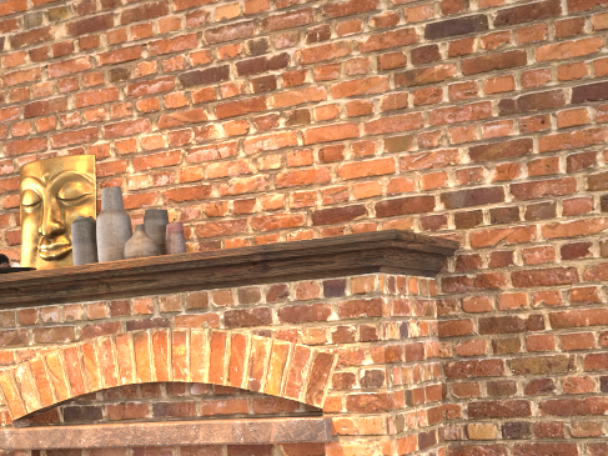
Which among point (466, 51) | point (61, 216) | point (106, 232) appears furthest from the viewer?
point (61, 216)

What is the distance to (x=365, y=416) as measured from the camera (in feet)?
11.8

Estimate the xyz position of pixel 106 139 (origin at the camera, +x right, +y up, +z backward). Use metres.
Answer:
(-0.83, 0.37, -4.78)

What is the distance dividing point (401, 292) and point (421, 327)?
0.22 meters

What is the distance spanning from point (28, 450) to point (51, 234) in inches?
37.7

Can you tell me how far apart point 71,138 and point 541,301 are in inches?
84.8

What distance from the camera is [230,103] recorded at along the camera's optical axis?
4.53 metres

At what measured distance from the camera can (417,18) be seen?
4.21 m

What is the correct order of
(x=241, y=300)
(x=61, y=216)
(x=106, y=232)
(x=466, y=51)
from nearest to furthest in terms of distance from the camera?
(x=241, y=300)
(x=466, y=51)
(x=106, y=232)
(x=61, y=216)

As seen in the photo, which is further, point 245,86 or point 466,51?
point 245,86

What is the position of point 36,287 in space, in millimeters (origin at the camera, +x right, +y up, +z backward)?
(-1000, -224, -4157)

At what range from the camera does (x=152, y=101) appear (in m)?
4.69

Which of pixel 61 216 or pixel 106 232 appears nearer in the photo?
pixel 106 232

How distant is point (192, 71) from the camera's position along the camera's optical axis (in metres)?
4.61

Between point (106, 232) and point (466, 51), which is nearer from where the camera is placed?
point (466, 51)

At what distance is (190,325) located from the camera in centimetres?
391

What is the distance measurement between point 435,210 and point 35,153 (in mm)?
1863

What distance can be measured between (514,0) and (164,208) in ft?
5.25

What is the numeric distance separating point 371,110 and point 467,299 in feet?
2.63

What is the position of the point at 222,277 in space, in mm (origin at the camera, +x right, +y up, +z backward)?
(-279, -172, -3830)

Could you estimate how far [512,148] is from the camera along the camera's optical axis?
13.2 feet

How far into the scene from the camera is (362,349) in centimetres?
361

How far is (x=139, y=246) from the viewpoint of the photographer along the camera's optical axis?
424 centimetres
